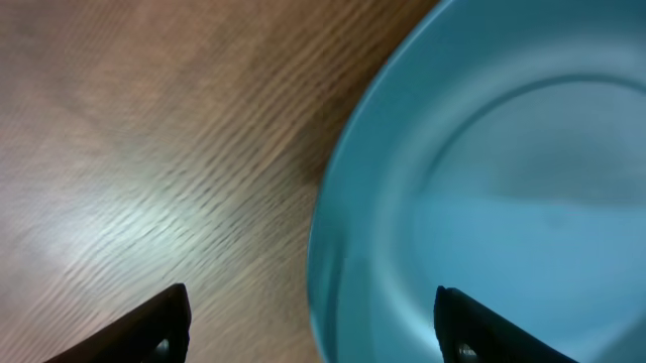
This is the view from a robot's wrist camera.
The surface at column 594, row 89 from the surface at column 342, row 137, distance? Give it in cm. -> Roughly 9.7 centimeters
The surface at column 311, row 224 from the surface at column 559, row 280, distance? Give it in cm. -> Roughly 11.6 centimeters
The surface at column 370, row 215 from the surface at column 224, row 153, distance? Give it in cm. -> Roughly 6.8 centimeters
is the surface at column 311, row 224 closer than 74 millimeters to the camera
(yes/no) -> No
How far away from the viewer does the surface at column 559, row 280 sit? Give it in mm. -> Roughly 148 millimeters
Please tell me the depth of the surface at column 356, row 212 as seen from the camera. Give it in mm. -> Roughly 138 millimeters
